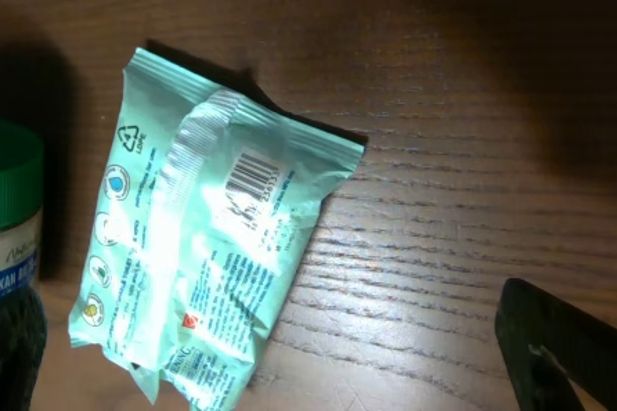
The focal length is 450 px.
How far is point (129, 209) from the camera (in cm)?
15.7
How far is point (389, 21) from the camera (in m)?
0.13
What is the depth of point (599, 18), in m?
0.11
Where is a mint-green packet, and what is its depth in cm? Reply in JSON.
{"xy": [222, 175], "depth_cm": 14.3}
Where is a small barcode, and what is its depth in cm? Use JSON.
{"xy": [253, 177], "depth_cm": 14.0}
